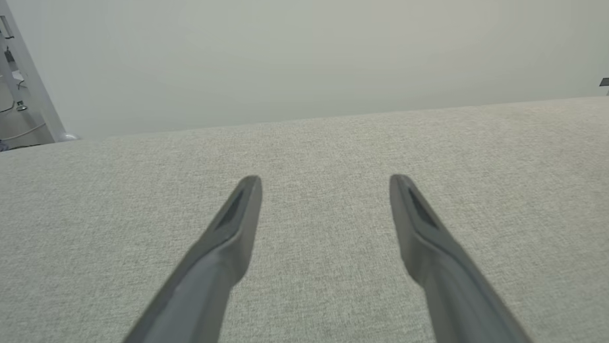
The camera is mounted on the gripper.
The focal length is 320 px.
(1) Is the separation between the spot at pixel (x=258, y=102) and the camera under 10 inches? Answer yes or no.
Solution: No.
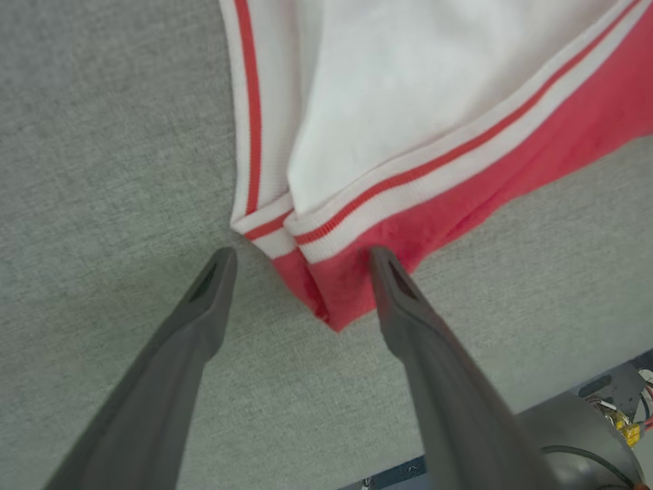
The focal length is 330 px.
(2) Is the separation between the spot at pixel (x=78, y=220) and the camera under 2 inches? Answer yes or no.
Solution: No.
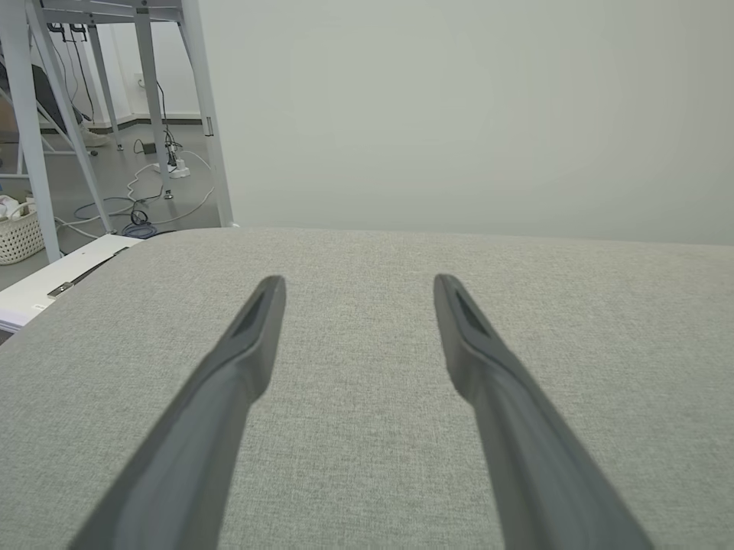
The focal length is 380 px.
(3) Is the separation between the spot at pixel (x=327, y=253) and the camera under 9 inches? Answer yes or no.
Solution: No.
